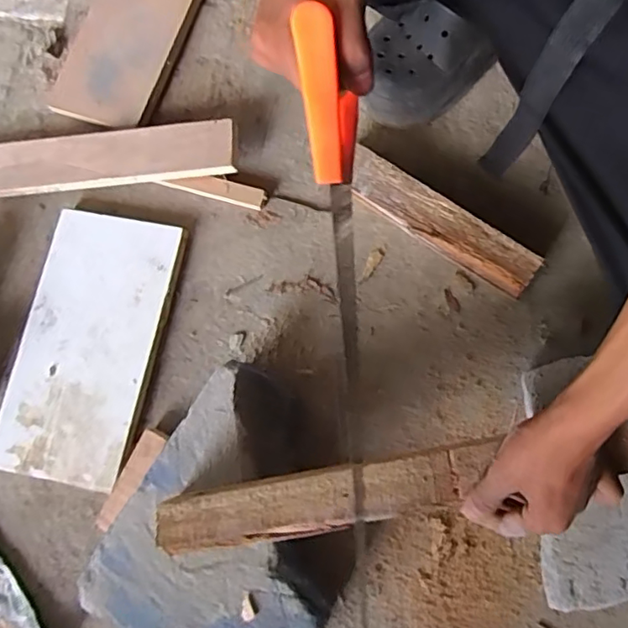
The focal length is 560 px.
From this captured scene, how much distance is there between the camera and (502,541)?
1.766 feet

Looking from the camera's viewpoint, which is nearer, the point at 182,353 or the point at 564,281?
the point at 564,281

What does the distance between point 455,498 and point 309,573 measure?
0.506 feet

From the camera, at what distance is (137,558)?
21.03 inches

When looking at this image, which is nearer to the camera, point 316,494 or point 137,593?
point 316,494

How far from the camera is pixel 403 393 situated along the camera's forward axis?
1.894 ft

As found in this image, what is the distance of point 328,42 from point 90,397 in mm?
457

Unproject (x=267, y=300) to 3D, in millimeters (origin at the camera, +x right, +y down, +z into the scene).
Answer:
(-45, -18, 618)

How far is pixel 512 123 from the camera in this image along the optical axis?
0.382 metres

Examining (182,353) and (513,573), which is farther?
(182,353)

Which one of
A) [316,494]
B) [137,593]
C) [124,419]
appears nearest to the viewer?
[316,494]

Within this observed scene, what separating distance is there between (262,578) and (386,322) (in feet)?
0.837

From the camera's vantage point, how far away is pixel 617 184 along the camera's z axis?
0.319 m

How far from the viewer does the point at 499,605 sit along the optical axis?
53.5 cm

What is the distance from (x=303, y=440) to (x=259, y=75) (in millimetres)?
411

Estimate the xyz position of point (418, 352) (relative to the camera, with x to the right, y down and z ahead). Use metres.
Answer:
(0.112, 0.038, 0.578)

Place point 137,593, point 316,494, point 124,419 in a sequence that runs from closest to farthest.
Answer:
point 316,494 < point 137,593 < point 124,419

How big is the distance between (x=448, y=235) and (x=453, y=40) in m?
0.199

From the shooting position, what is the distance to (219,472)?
53.1 centimetres

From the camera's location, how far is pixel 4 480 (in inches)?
25.45

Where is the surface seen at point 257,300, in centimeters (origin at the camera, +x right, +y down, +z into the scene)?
(-5.5, -1.8, 62.0)

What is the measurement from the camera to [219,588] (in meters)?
0.516

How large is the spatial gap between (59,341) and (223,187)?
230 mm
